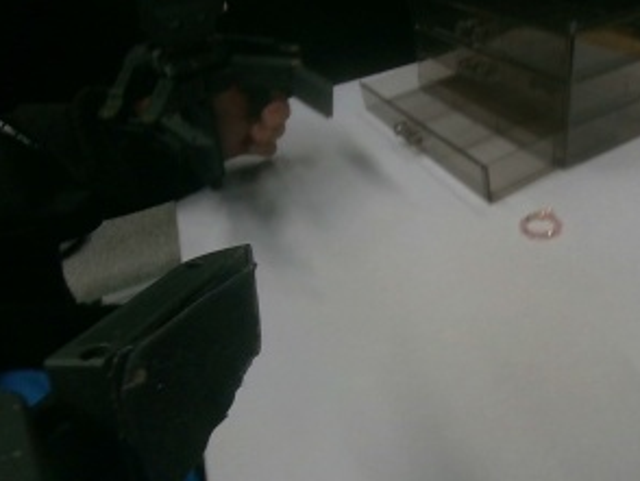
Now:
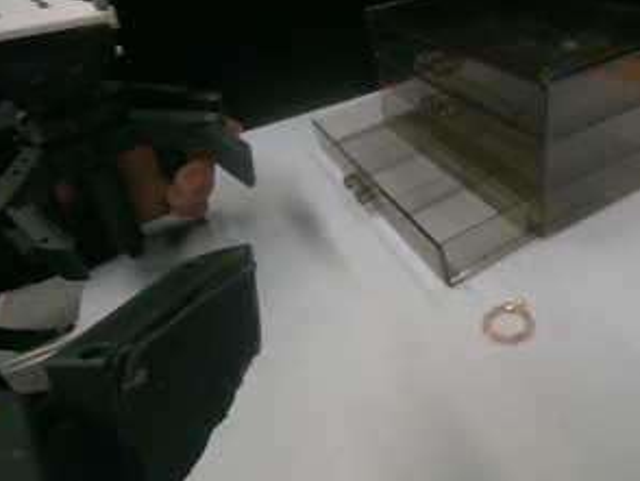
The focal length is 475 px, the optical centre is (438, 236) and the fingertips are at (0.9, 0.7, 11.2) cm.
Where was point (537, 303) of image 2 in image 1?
[564, 212]
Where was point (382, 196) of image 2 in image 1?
[429, 137]
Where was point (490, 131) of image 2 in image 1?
[520, 85]
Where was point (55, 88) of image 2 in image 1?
[183, 32]
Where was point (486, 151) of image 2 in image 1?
[515, 103]
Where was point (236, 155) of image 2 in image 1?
[319, 90]
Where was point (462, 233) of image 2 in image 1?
[503, 158]
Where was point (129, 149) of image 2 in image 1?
[227, 88]
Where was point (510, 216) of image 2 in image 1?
[538, 149]
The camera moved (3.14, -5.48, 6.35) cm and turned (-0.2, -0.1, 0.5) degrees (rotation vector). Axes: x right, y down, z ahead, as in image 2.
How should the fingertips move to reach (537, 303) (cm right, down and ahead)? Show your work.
Match in image 1: (564, 212)
Lens distortion: small
Corrected for the turn = (564, 212) rotated by (0.2, 0.1, -0.5) degrees = (565, 209)
Disparity in y = 209 - 303 = -94 px
Pixels from centre = 209 - 236 = -27 px
Depth = (focal length * move down - pixels from centre * move ahead) / disparity = (475 * (-5.48) - (-27) * 6.35) / (-94) = (-2603 - (-171.45)) / (-94) = -2431.55 / (-94) = 25.9 cm
Right of the camera = (x - centre x) * depth / focal length = (537 - 438) * 25.9 / 475 = 5.4 cm
Down from the camera = (y - centre y) * depth / focal length = (303 - 236) * 25.9 / 475 = 3.7 cm
From the fingertips = (right, down, depth) - fingertips = (5.4, 3.7, 25.9) - (0.9, 0.7, 11.2) = (4.5, 3.0, 14.7) cm
Is that point where the fingertips would close? no
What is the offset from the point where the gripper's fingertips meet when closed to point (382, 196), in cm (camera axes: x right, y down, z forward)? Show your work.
Match in image 1: (429, 137)
Lens distortion: small
Corrected for the turn = (429, 137) rotated by (0.2, 0.1, -0.5) degrees = (429, 135)
Disparity in y = 135 - 196 = -61 px
Pixels from centre = 135 - 236 = -101 px
Depth = (focal length * move down - pixels from centre * move ahead) / disparity = (475 * (-5.48) - (-101) * 6.35) / (-61) = (-2603 - (-641.35)) / (-61) = -1961.65 / (-61) = 32.2 cm
Right of the camera = (x - centre x) * depth / focal length = (382 - 438) * 32.2 / 475 = -3.8 cm
Down from the camera = (y - centre y) * depth / focal length = (196 - 236) * 32.2 / 475 = -2.7 cm
From the fingertips = (right, down, depth) - fingertips = (-3.8, -2.7, 32.2) - (0.9, 0.7, 11.2) = (-4.7, -3.4, 21.0) cm
Is that point where the fingertips would close? no
